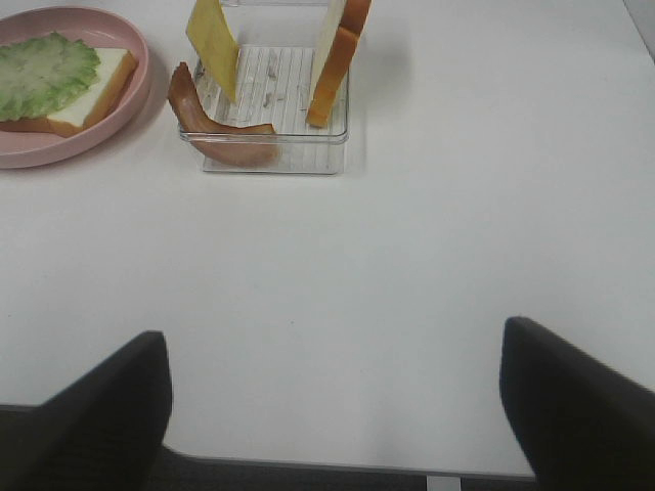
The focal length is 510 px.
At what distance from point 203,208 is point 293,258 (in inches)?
3.49

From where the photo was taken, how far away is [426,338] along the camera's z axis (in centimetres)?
34.6

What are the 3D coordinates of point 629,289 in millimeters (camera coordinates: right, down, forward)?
(214, 45, 365)

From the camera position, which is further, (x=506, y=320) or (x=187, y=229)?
(x=187, y=229)

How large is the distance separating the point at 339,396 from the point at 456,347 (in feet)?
0.279

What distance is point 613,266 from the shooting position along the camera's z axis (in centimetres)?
37.6

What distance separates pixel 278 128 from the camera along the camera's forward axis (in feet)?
1.516

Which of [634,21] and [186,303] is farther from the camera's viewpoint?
[634,21]

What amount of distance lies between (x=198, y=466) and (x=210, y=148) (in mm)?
228

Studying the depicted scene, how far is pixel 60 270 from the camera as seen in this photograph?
0.382 meters

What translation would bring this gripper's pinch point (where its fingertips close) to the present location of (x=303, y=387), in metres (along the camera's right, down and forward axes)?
(-0.016, 0.072, 0.209)

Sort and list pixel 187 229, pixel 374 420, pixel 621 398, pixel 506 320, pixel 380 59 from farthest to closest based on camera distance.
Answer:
pixel 380 59
pixel 187 229
pixel 506 320
pixel 374 420
pixel 621 398

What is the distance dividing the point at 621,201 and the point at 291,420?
30.6 centimetres

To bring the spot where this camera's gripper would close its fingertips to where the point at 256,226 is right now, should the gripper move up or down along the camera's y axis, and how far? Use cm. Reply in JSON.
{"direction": "up", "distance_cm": 3.1}

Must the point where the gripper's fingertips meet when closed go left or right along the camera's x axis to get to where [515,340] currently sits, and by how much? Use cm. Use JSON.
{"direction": "right", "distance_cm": 4.0}

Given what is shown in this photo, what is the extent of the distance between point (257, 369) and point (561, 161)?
30.2 centimetres

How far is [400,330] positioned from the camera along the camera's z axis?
350 mm

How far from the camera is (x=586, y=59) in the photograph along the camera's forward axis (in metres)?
0.508

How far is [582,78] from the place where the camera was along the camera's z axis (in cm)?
49.3

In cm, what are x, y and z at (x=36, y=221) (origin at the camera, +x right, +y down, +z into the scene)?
(-23.0, -0.4, 40.9)

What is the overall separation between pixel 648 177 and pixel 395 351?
262mm

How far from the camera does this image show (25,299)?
369 mm

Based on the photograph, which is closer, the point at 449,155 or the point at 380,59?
the point at 449,155

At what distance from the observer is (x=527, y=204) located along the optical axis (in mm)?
409

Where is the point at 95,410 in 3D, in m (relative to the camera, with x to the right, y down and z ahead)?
(-0.038, 0.030, 0.085)

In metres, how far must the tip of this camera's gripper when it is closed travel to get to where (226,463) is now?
0.224

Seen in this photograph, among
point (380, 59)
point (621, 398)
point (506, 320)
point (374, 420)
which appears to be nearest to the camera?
point (621, 398)
